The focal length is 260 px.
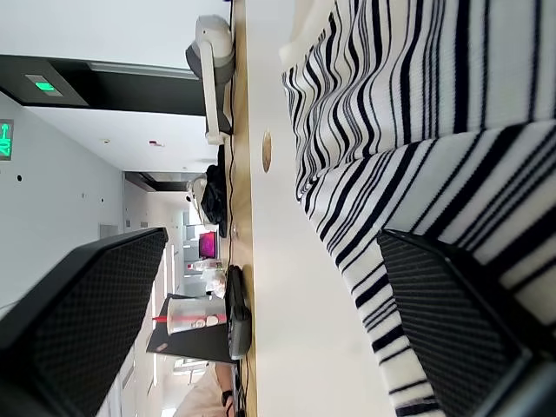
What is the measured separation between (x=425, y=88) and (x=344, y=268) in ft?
0.290

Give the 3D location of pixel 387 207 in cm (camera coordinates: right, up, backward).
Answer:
(4.4, 0.6, -10.7)

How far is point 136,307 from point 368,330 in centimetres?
10.2

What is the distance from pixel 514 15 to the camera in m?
0.062

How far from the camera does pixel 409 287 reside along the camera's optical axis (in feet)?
0.231

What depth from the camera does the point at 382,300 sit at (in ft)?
0.378

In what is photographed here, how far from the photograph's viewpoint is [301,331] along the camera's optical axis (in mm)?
217

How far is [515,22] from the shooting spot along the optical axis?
6.2cm

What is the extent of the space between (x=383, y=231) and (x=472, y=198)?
0.085ft

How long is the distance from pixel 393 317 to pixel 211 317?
25.10 inches

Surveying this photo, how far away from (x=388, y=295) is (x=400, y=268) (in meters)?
0.043

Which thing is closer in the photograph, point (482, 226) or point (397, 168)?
point (482, 226)

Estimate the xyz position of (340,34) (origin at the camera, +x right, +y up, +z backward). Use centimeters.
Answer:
(3.0, 9.0, -12.6)

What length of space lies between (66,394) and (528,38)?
0.128 meters

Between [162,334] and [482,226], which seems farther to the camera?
[162,334]

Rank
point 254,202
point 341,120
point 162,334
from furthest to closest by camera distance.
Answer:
point 162,334 → point 254,202 → point 341,120

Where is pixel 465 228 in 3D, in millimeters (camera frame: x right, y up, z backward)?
(55, -2, -78)

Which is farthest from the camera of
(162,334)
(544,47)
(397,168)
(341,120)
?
(162,334)

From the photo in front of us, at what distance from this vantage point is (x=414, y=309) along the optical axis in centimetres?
6.9

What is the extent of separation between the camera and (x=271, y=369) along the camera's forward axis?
1.071ft

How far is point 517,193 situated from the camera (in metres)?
0.065

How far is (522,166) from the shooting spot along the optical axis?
0.209 feet

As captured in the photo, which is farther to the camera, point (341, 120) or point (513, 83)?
point (341, 120)
